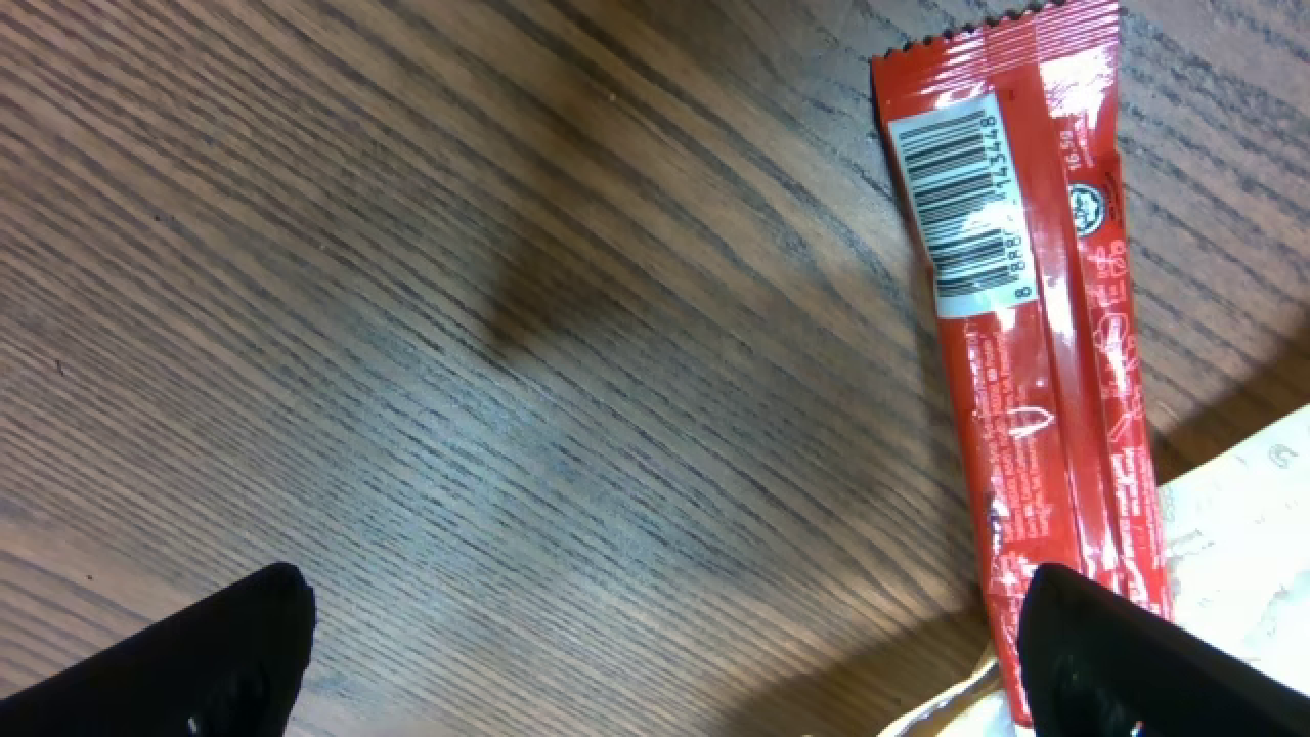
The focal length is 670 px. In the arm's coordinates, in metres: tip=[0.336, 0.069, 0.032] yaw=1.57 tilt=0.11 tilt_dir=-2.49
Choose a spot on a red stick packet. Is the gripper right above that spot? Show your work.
Red stick packet: pixel (993, 93)
Spot straight below the gripper: (667, 464)
Error right in the image: about 0.049 m
Error up in the image: about 0.069 m
Image right, in the arm's axes = (cos(yaw), sin(yaw)) = (cos(1.57), sin(1.57)) = (0.001, 1.000)
Image up, in the arm's axes = (-sin(yaw), cos(yaw)) = (-1.000, 0.001)
Move = error right * image right + error up * image up = 0.049 * (0.001, 1.000) + 0.069 * (-1.000, 0.001) = (-0.069, 0.049) m
Goal = tip + move = (0.336, 0.069) + (-0.069, 0.049) = (0.267, 0.118) m
Length of the move = sqrt((-0.069)^2 + 0.049^2) = 0.085 m
Lined up (within 0.02 m)? 0.085 >= 0.02, so no
